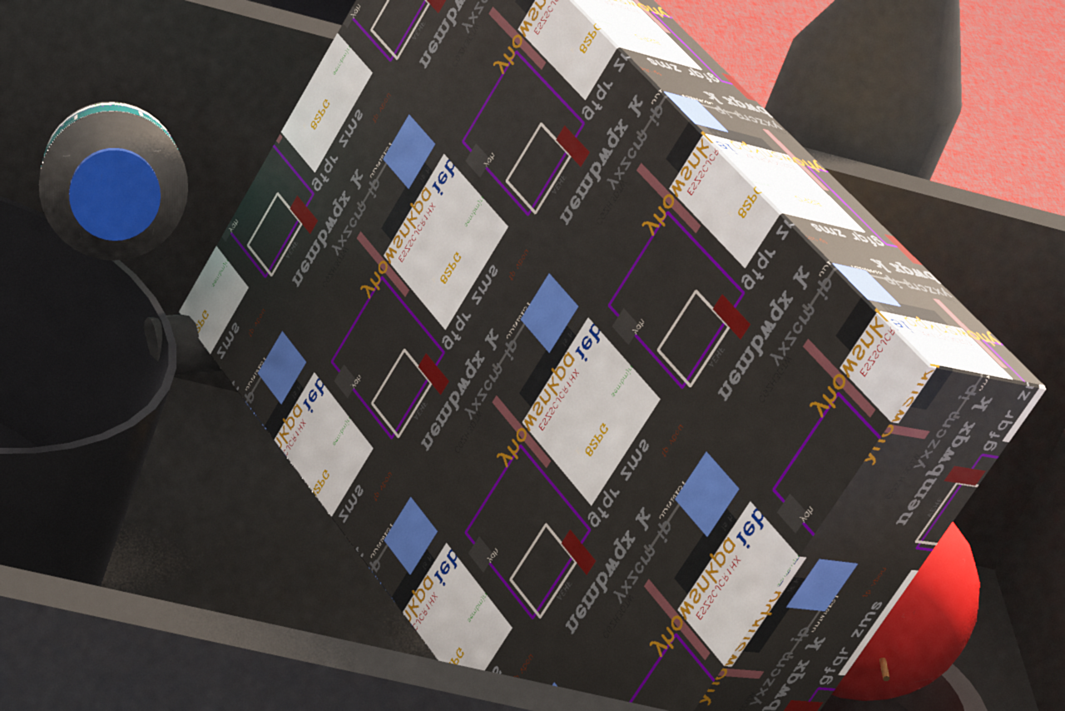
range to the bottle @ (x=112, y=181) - 102 cm
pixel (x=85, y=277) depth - 115 cm
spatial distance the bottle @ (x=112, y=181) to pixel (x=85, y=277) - 14 cm
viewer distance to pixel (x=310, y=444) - 107 cm
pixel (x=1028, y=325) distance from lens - 128 cm
